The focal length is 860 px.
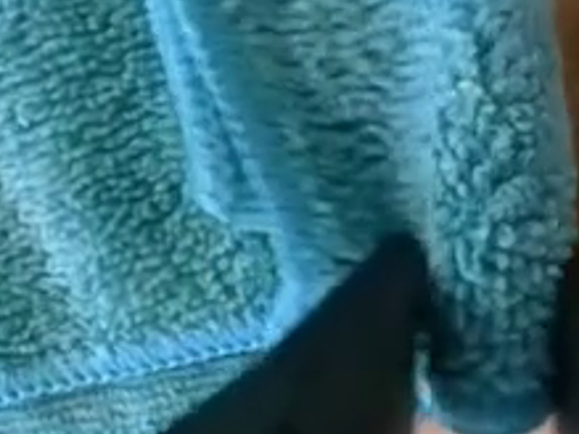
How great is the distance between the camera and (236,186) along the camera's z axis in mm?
115

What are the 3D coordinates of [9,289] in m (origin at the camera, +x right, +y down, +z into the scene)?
(-0.040, 0.010, 0.132)

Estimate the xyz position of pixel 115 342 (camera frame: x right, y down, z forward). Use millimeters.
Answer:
(-24, 17, 128)

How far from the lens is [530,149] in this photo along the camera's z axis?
9.2 cm

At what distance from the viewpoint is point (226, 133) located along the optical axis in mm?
113

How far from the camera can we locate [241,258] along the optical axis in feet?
0.388

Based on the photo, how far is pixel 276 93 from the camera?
4.31 inches

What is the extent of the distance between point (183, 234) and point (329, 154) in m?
0.025

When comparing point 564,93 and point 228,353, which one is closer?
point 564,93

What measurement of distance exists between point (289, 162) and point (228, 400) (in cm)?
4.7

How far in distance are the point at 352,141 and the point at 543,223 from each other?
2.7 cm

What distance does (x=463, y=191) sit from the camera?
9.5cm

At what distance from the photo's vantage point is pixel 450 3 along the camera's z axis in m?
0.093

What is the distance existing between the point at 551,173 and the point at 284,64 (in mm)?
37

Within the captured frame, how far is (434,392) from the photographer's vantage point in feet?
0.330

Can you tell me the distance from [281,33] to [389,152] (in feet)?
0.067

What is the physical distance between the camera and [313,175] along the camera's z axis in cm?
11.0

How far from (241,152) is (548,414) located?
50 mm

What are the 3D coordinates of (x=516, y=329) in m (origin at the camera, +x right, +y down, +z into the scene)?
(0.025, 0.012, 0.094)
